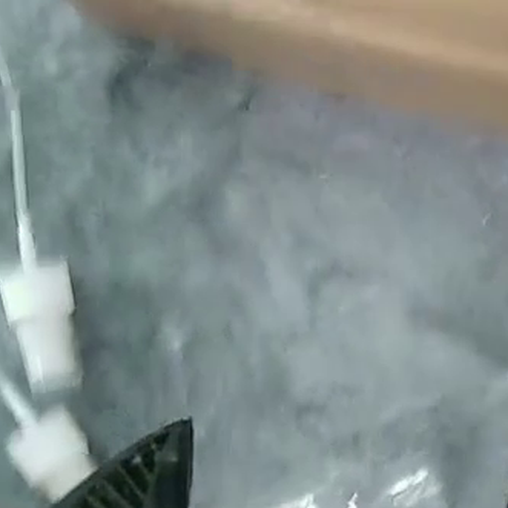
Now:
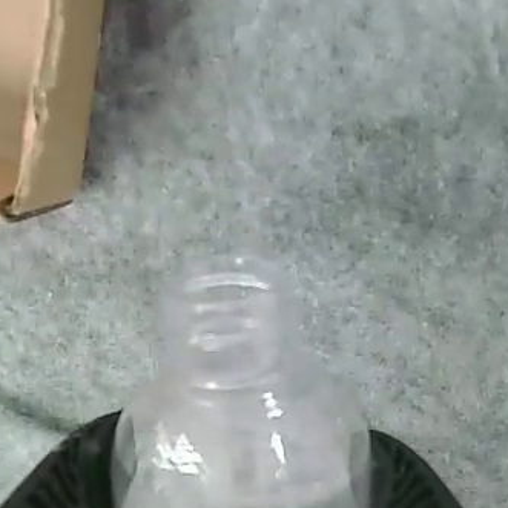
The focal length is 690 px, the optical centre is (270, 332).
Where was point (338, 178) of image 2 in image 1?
out of view
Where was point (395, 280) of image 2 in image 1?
out of view
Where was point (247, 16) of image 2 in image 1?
out of view
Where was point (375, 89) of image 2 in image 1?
out of view
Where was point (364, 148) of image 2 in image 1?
out of view
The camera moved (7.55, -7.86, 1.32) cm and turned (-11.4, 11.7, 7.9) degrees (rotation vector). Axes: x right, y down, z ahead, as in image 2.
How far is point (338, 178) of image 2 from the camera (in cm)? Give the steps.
Same point in image 1: out of view, so can't triangulate
Estimated depth ≈ 18.8 cm
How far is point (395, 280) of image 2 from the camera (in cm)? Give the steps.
Same point in image 1: out of view, so can't triangulate
Estimated depth ≈ 19.3 cm
